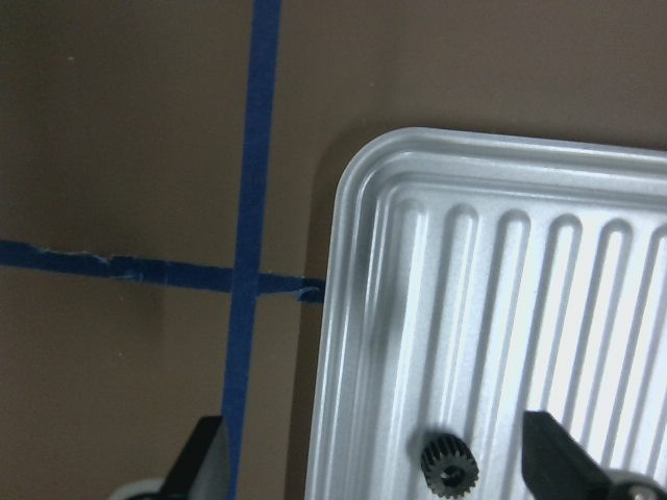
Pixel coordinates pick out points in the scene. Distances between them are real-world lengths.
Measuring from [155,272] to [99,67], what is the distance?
0.08 meters

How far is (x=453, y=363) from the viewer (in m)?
0.20

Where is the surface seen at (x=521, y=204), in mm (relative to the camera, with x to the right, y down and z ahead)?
(72, -17, 187)

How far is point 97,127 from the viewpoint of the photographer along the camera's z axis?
0.18 m

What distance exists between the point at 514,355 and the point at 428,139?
3.71 inches

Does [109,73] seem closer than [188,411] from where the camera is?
Yes

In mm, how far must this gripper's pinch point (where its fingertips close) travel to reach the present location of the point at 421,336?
47

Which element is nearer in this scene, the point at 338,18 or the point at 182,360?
the point at 338,18

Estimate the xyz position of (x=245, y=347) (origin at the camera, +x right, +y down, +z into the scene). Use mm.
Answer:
(-36, 39, 196)

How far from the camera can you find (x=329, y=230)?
188mm

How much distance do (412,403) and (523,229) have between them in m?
0.08

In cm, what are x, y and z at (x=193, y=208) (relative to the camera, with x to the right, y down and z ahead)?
(-5.5, -1.6, 18.7)

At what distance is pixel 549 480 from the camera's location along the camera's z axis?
126 mm

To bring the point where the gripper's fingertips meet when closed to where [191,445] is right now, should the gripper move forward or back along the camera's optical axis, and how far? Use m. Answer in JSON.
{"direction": "back", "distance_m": 0.034}

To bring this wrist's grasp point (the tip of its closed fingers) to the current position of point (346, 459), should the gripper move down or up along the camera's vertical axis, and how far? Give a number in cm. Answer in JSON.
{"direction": "down", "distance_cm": 3.0}

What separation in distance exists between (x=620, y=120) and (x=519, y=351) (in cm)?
9.7

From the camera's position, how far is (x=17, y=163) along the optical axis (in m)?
0.18

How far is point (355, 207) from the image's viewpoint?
0.606 feet

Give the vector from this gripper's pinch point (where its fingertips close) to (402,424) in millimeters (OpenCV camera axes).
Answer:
(16, 15, 41)

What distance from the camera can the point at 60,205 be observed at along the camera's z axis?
0.611 feet

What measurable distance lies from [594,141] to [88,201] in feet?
0.64

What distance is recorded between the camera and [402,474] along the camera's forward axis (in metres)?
0.20

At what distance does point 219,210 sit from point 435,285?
0.292 feet

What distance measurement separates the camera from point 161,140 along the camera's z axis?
0.599 ft
